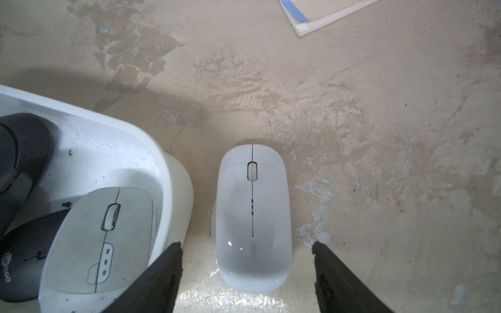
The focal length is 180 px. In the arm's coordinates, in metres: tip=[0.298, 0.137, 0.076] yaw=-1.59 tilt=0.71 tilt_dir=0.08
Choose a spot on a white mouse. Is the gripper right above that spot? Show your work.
White mouse: pixel (251, 214)
Spot straight below the gripper: (251, 242)
Offset right in the image ≈ 0.000 m
Offset up in the image ≈ 0.018 m
Image right, in the arm's axes = (cos(yaw), sin(yaw)) = (cos(-1.59), sin(-1.59)) = (-0.019, -1.000)
Image up, in the arm's axes = (-sin(yaw), cos(yaw)) = (1.000, -0.019)
Move = offset right · image right + offset up · image up = 0.000 · (-0.019, -1.000) + 0.018 · (1.000, -0.019) = (0.018, 0.000) m
Target = tip + move = (0.298, 0.137) + (0.018, 0.000) = (0.316, 0.137) m
Distance to move = √(0.018² + 0.000²) = 0.018 m
Lined up (within 0.02 m)? 0.018 < 0.02, so yes
